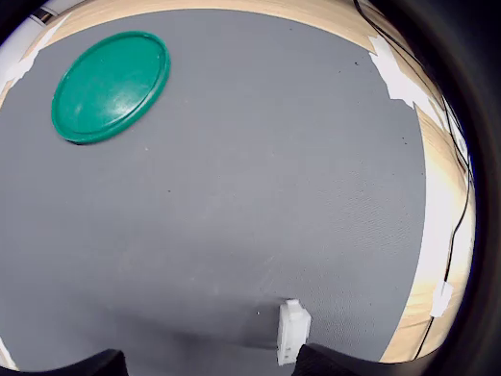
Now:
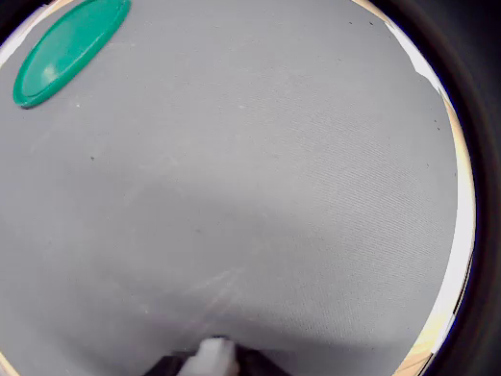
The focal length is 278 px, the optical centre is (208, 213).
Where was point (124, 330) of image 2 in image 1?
[198, 311]
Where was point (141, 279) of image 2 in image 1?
[214, 270]
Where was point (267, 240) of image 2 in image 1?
[291, 234]
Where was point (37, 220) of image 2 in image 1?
[111, 240]
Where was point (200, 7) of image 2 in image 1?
[230, 69]
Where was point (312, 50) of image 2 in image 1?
[309, 108]
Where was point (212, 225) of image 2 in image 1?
[259, 229]
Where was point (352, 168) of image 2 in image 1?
[336, 187]
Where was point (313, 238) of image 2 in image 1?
[317, 230]
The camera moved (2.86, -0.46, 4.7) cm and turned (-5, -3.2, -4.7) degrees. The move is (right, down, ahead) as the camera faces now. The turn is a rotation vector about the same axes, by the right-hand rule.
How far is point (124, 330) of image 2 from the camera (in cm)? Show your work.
Match in image 1: (198, 311)
Lens distortion: too large to triangulate
Estimated depth ≈ 8.3 cm
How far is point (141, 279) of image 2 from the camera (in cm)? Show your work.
Match in image 1: (214, 270)
Lens distortion: small
With the camera's turn undone = (214, 270) rotated by (5, 3.2, 4.7) degrees = (226, 246)
Parallax in x = 226 - 141 = 85 px
Pixels from centre = 226 - 208 = 18 px
Depth = (focal length * move right - pixels from centre * move ahead) / parallax = (278 * 2.86 - 18 * 4.7) / 85 = (795.08 - 84.6) / 85 = 710.48 / 85 = 8.4 cm
